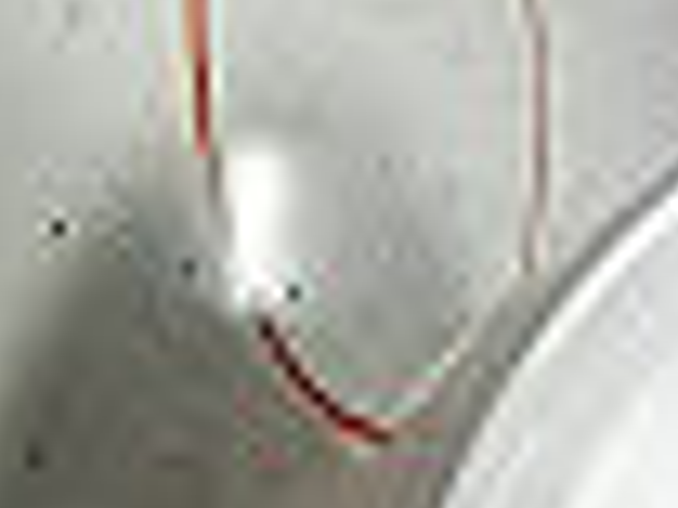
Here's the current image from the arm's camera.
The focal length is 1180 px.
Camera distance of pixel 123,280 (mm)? 141
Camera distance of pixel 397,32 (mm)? 207
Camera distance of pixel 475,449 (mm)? 112
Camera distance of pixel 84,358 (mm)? 135
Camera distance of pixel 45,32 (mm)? 131
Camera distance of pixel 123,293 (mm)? 141
